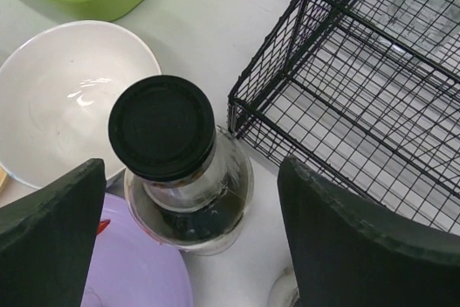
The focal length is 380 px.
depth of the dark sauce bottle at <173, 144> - 10.4 cm
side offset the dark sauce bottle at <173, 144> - 0.5 cm to the left
